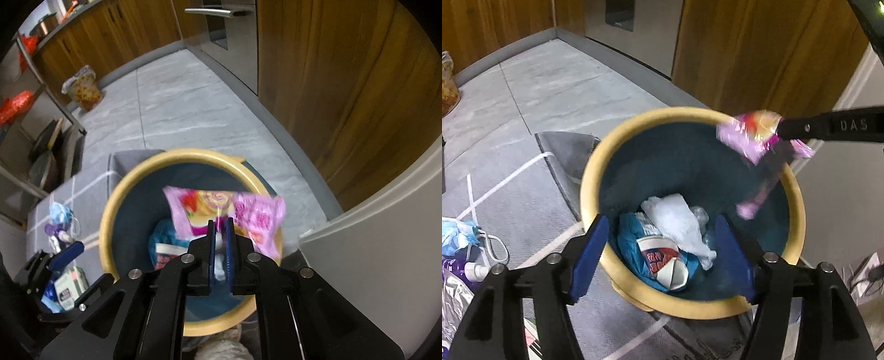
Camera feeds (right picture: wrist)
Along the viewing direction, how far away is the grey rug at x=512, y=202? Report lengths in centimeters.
Estimated at 20.2 cm.
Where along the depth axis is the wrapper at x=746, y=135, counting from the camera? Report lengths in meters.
I'd say 0.175 m.
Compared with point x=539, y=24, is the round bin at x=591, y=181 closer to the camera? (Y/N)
Y
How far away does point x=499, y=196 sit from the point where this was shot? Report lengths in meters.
Approximately 0.202 m.
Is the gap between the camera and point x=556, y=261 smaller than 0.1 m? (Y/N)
Y
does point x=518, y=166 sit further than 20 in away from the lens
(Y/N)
N
